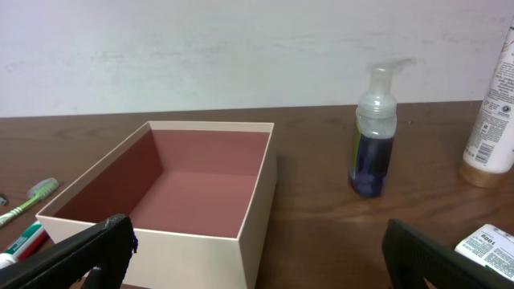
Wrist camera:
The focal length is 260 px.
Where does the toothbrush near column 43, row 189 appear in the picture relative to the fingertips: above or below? above
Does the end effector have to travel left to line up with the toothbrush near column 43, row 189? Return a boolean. true
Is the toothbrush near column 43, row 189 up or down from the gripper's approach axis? down
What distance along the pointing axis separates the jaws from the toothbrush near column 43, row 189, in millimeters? approximately 248 millimeters
